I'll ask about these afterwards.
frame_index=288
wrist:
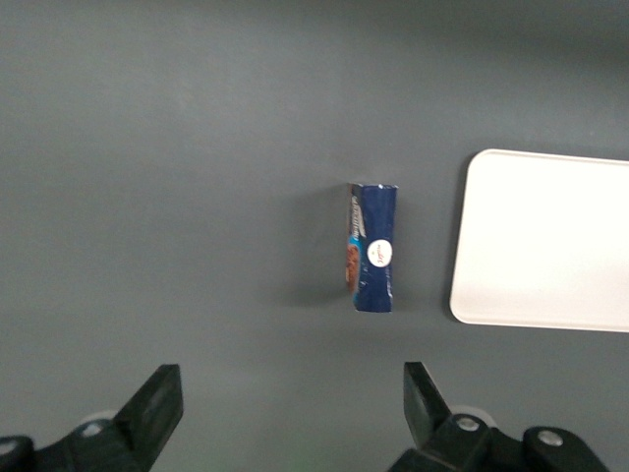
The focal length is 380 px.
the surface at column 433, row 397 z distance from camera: 0.117 m
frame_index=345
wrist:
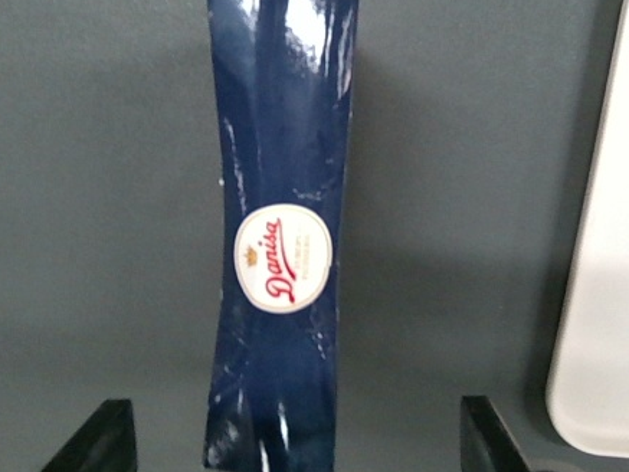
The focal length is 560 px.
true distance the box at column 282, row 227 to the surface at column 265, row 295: 0.019 m
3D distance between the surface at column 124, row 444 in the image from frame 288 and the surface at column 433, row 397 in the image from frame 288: 0.087 m
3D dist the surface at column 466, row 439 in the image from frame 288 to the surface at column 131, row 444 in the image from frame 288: 0.092 m
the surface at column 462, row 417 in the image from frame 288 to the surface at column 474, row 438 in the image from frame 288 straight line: 0.009 m
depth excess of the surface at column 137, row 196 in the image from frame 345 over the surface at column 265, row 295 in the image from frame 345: 0.117 m
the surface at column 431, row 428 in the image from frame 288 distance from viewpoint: 0.109 m
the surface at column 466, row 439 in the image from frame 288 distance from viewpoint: 0.095 m
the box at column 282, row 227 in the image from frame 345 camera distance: 0.148 m
